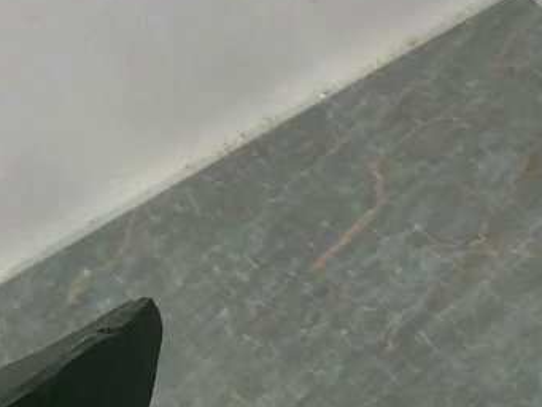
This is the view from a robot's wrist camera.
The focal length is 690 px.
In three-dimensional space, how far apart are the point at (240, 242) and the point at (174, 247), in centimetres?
6.7
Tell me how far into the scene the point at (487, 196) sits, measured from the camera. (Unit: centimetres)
52.4
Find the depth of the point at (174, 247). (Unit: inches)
24.9
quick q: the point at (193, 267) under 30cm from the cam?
no
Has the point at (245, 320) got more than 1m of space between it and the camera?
no
